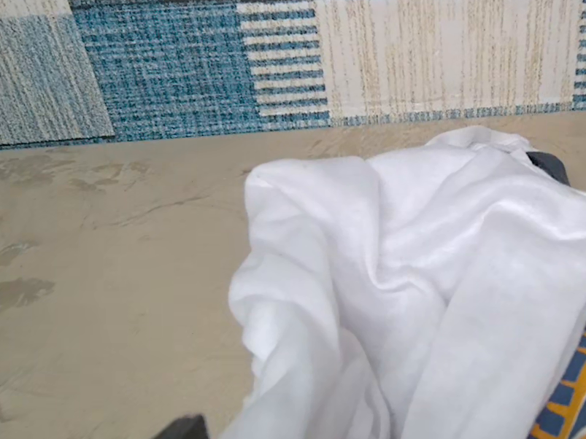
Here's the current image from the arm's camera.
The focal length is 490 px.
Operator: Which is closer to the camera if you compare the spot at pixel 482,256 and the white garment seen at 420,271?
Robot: spot at pixel 482,256
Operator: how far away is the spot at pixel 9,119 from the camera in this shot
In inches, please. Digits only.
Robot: 22.4
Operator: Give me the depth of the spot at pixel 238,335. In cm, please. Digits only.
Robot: 30.1
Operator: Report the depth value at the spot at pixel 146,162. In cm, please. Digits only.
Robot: 48.1
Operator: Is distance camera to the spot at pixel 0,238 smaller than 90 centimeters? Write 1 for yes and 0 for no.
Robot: 1
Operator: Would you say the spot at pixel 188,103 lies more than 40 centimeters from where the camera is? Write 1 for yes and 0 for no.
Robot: 1
